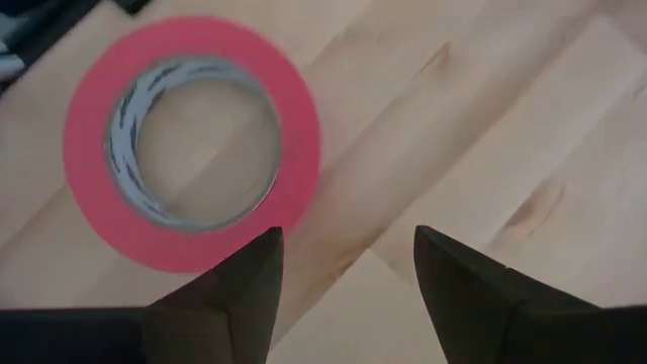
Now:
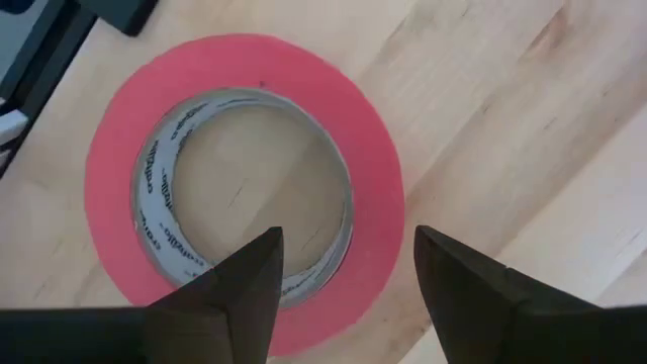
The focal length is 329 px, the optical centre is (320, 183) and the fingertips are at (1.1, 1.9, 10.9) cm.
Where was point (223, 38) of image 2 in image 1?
[202, 19]
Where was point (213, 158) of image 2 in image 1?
[178, 117]
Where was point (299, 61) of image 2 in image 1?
[256, 42]
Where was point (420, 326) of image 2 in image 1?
[331, 273]
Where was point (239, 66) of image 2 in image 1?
[210, 40]
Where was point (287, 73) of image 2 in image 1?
[246, 49]
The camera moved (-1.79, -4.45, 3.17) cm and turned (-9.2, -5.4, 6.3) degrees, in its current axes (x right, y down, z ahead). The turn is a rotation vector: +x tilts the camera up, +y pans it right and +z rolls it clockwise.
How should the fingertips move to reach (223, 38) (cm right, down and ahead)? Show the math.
Match in image 1: (202, 19)
Lens distortion: small
With the camera's turn undone = (202, 19) rotated by (9.2, 5.4, -6.3) degrees = (205, -32)
Parallax in y = -32 − 38 = -70 px
Pixels from centre = -32 − 183 = -215 px
Depth = (focal length × move down − pixels from centre × move ahead) / parallax = (329 × (-4.45) − (-215) × 3.17) / (-70) = (-1464.05 − (-681.55)) / (-70) = -782.5 / (-70) = 11.2 cm
Right of the camera = (x − centre x) × depth / focal length = (223 − 320) × 11.2 / 329 = -3.3 cm
Down from the camera = (y − centre y) × depth / focal length = (38 − 183) × 11.2 / 329 = -4.9 cm
From the fingertips = (right, down, depth) − fingertips = (-3.3, -4.9, 11.2) − (1.1, 1.9, 10.9) = (-4.4, -6.8, 0.3) cm
Between the fingers? no
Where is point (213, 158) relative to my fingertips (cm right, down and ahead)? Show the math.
Match in image 1: (178, 117)
Lens distortion: small
With the camera's turn undone = (178, 117) rotated by (9.2, 5.4, -6.3) degrees = (199, 78)
Parallax in y = 78 − 158 = -80 px
Pixels from centre = 78 − 183 = -105 px
Depth = (focal length × move down − pixels from centre × move ahead) / parallax = (329 × (-4.45) − (-105) × 3.17) / (-80) = (-1464.05 − (-332.85)) / (-80) = -1131.2 / (-80) = 14.1 cm
Right of the camera = (x − centre x) × depth / focal length = (213 − 320) × 14.1 / 329 = -4.6 cm
Down from the camera = (y − centre y) × depth / focal length = (158 − 183) × 14.1 / 329 = -1.1 cm
From the fingertips = (right, down, depth) − fingertips = (-4.6, -1.1, 14.1) − (1.1, 1.9, 10.9) = (-5.7, -3.0, 3.2) cm
Between the fingers? no
